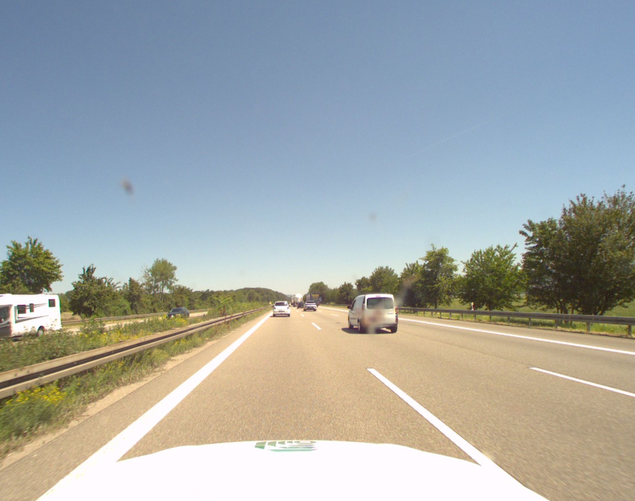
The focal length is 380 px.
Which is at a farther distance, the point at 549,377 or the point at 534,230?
the point at 534,230

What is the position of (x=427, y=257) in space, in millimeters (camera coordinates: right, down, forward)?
(12637, 975, 46193)

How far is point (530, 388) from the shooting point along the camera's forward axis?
6.46 meters

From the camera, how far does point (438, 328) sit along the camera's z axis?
20.3 metres

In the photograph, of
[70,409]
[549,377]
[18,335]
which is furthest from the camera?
[549,377]

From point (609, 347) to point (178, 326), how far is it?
13.8m

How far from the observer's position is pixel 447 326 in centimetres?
2196

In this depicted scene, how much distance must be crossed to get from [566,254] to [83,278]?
2091 inches

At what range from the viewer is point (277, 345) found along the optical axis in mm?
12724

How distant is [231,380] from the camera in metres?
7.01

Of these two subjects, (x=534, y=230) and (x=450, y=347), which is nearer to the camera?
(x=450, y=347)

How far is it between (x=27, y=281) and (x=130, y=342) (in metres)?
37.7

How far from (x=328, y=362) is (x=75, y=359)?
18.2ft

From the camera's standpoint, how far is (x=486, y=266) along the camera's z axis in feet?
116

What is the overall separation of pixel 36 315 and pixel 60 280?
17910mm

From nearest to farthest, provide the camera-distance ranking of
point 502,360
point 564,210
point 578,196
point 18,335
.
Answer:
point 18,335, point 502,360, point 578,196, point 564,210

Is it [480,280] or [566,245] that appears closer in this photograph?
[566,245]

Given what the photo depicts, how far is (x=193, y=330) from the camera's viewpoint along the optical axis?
1319 centimetres

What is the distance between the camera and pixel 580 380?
718cm

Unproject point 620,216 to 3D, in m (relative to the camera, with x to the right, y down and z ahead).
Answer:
(15.70, -1.60, 21.93)

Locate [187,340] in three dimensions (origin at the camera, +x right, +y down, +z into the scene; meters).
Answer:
(-4.45, 3.01, 12.24)

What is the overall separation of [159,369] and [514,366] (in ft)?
26.1

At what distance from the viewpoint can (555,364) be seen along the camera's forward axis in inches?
351
